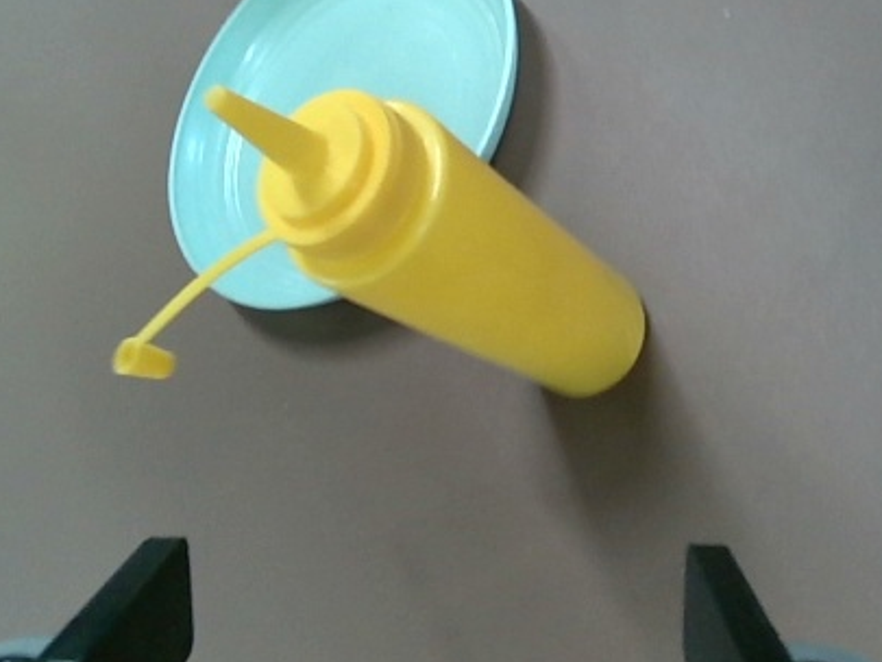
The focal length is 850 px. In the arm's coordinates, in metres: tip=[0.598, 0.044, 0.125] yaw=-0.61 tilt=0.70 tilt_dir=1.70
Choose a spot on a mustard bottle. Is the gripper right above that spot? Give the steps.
Mustard bottle: pixel (377, 199)
Going straight down, the gripper lands at: (661, 570)
Error right in the picture ≈ -0.004 m
Error up in the picture ≈ 0.070 m
Picture right, in the arm's axes = (cos(yaw), sin(yaw)) = (cos(-0.61), sin(-0.61)) = (0.820, -0.573)
Picture up, in the arm's axes = (-sin(yaw), cos(yaw)) = (0.573, 0.820)
Move = error right × picture right + error up × picture up = -0.004 × (0.820, -0.573) + 0.070 × (0.573, 0.820) = (0.037, 0.060) m
New position = tip + move = (0.598, 0.044) + (0.037, 0.060) = (0.635, 0.104) m
Distance to move = √(0.037² + 0.060²) = 0.070 m
Lined up (within 0.02 m)? 0.070 ≥ 0.02, so no
